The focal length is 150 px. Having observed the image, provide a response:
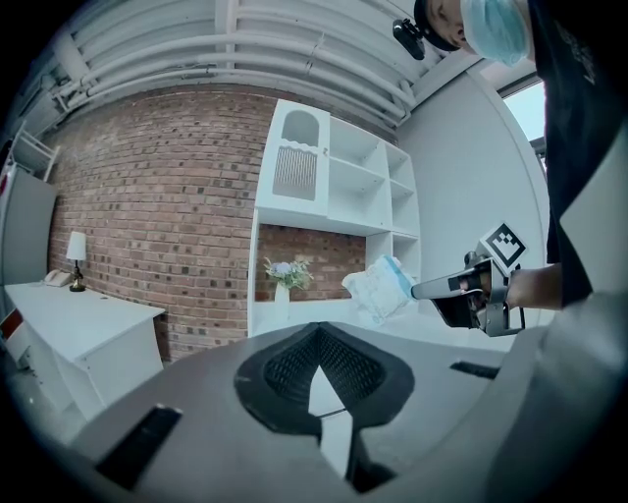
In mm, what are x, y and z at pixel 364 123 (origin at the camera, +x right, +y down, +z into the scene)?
(524, -1326, 1243)

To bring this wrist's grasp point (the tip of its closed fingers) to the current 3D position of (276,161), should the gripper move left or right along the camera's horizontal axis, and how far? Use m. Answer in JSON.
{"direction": "left", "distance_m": 0.173}

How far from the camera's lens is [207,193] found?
2.438 feet

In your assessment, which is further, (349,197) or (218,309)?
(349,197)

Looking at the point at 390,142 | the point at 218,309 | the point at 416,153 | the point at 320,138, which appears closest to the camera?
the point at 320,138

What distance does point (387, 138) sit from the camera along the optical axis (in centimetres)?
134.2

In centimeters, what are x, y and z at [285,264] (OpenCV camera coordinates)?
(-13.8, 7.3, 67.8)

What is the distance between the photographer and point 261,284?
824mm

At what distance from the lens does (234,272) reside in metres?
0.778

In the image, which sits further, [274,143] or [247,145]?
[247,145]

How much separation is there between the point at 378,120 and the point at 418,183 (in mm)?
915

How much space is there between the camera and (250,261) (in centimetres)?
53.0

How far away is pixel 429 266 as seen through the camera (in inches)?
42.83

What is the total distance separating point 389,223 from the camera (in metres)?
0.792

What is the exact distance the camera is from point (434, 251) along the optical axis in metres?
1.056

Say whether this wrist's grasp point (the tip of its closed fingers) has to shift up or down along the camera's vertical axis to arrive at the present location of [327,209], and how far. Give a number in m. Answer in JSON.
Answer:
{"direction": "up", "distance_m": 0.224}

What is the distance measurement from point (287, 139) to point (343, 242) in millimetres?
713

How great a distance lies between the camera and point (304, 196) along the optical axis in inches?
23.90

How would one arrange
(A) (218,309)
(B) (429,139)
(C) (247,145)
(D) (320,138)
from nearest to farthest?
1. (D) (320,138)
2. (A) (218,309)
3. (C) (247,145)
4. (B) (429,139)

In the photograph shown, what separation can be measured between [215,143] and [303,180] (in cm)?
75.1

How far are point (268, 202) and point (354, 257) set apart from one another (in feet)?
2.397

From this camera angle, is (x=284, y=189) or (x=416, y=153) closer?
(x=284, y=189)

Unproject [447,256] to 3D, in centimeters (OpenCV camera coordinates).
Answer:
(105.2, 6.3, 94.1)

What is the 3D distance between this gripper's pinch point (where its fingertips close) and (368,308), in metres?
0.150

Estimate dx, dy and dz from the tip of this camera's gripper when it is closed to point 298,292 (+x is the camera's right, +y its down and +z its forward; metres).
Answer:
(-0.107, 0.215, 0.786)

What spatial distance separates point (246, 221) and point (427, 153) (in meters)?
1.678

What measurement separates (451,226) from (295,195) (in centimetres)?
120.5
